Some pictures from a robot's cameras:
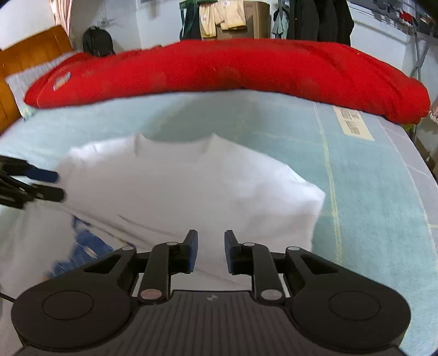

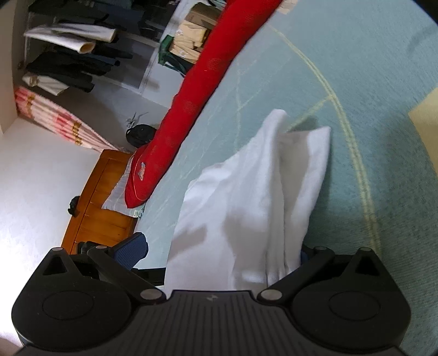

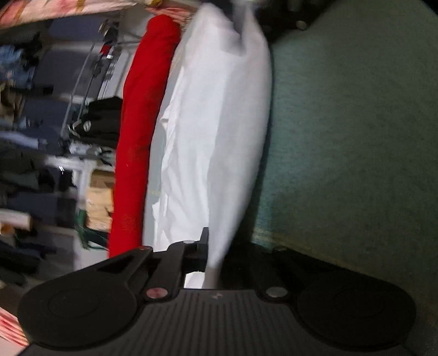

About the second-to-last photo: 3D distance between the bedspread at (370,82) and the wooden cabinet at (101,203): 172.4 cm
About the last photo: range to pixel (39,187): 131.2 cm
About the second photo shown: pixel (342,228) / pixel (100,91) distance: 288.0 cm
